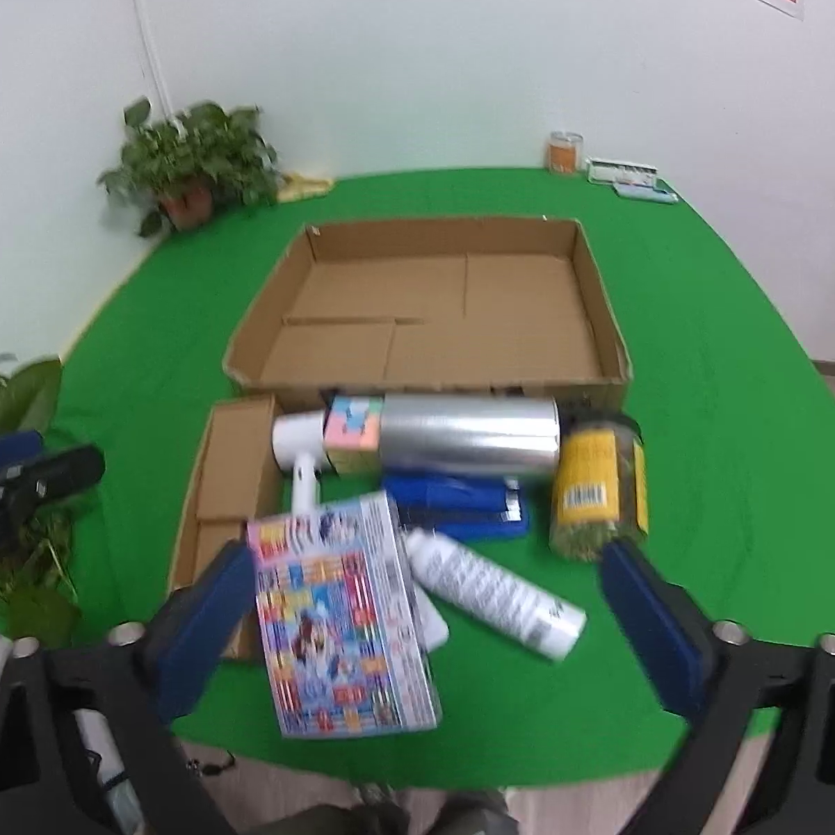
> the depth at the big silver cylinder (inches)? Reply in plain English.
Estimated at 14.4 inches.
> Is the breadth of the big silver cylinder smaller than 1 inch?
no
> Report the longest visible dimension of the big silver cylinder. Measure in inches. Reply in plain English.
I'd guess 6.1 inches.
